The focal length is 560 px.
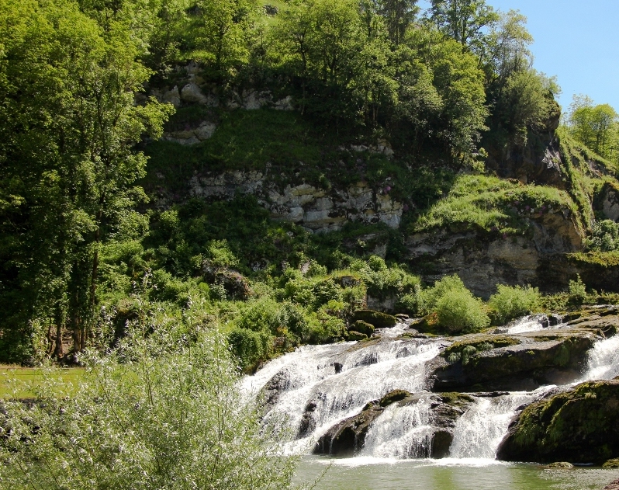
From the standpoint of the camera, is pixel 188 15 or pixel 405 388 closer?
pixel 405 388

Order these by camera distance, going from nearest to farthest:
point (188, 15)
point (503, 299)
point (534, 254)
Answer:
point (503, 299) < point (534, 254) < point (188, 15)

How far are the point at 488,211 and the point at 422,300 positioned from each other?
408 inches

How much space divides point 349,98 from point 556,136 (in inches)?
854

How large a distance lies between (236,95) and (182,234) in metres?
15.8

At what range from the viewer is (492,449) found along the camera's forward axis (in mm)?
16812

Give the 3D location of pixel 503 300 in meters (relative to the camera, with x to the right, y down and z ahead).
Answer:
(10.27, 2.92, 29.53)

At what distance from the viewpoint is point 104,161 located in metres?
23.5

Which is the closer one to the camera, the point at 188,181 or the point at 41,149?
the point at 41,149

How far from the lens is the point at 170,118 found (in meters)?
41.8

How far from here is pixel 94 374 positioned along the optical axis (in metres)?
7.57

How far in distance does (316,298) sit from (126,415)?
79.6ft

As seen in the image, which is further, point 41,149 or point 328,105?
point 328,105

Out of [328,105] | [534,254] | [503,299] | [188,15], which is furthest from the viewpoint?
[188,15]

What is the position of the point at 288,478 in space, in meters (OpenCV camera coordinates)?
(-0.28, 3.06, 7.29)

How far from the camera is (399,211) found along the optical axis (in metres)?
39.8

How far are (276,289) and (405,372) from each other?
40.4 ft

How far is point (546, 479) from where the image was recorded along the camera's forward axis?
13.8 m

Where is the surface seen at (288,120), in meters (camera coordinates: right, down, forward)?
(-1.69, -9.83, 44.09)

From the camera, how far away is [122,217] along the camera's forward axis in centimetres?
2345

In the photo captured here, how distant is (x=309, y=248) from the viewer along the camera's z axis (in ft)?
117

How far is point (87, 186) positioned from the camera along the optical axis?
22.0 metres

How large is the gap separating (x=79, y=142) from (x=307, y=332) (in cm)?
1404
